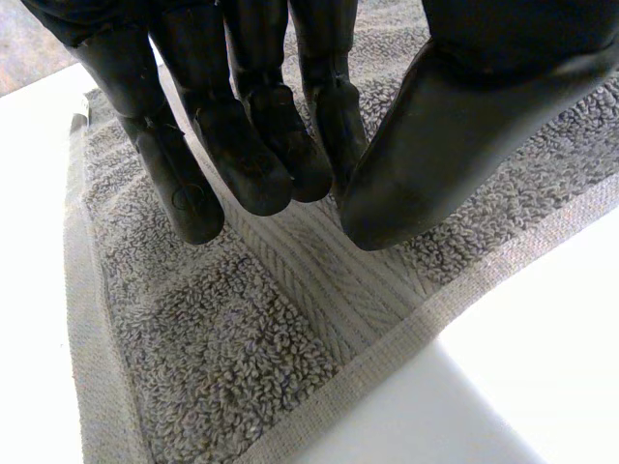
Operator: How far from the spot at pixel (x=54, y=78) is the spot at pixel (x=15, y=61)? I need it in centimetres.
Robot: 6.3
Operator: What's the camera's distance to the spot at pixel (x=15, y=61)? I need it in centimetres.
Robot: 57.4
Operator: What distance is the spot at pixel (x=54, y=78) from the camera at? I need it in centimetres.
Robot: 57.5
